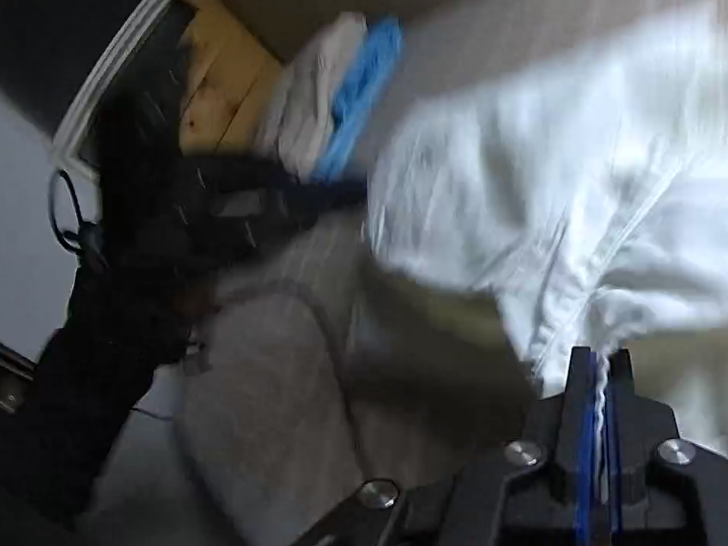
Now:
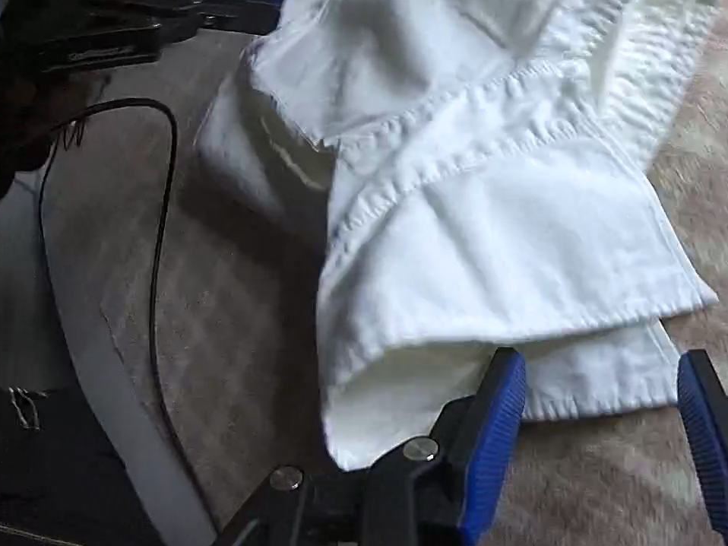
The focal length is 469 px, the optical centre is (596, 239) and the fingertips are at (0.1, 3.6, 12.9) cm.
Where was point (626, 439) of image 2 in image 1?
out of view
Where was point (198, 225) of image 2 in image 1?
[378, 409]
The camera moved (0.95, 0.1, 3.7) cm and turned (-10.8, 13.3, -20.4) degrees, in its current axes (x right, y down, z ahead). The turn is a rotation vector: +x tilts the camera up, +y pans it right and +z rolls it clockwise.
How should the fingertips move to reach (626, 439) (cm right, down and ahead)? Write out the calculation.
In image 1: out of view, so can't triangulate
Depth by eye: about 14.5 cm
Right of the camera: about 1.0 cm
Down from the camera: about 6.6 cm
Offset = (right, down, depth) - fingertips = (1.0, 6.6, 14.5) - (0.1, 3.6, 12.9) = (0.9, 3.0, 1.6) cm
Between the fingers? no
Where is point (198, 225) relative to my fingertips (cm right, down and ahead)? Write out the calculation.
In image 1: (378, 409)
Lens distortion: too large to triangulate
Depth by eye: about 20.5 cm
Right of the camera: about -23.8 cm
Down from the camera: about -0.8 cm
Offset = (right, down, depth) - fingertips = (-23.8, -0.8, 20.5) - (0.1, 3.6, 12.9) = (-23.9, -4.4, 7.6) cm
Between the fingers? no
